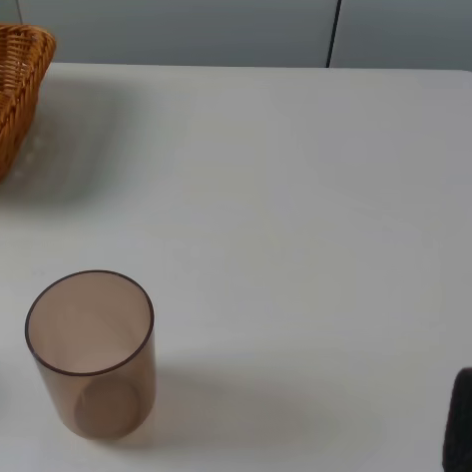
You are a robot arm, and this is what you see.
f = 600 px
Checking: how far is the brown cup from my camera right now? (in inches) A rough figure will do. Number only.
15

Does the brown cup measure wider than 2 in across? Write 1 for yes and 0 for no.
1

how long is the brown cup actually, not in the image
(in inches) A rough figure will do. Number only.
4

